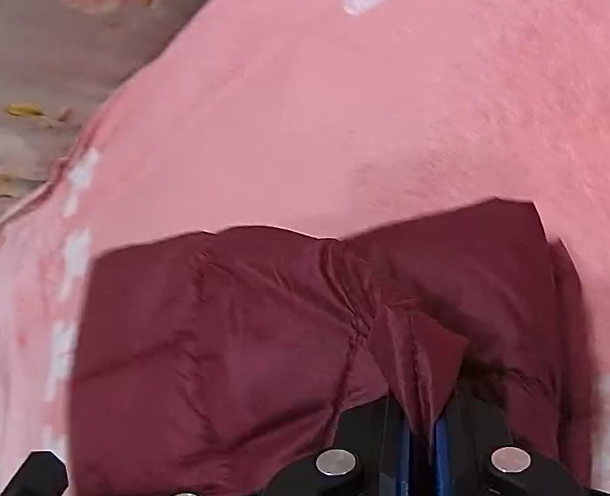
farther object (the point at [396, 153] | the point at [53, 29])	The point at [53, 29].
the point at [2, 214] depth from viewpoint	85.9 cm.
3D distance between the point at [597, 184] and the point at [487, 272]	8.8 cm.
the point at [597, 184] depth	17.9 cm.
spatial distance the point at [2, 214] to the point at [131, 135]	43.3 cm.
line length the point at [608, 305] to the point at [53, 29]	71.0 cm.
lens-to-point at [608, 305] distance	15.8 cm.
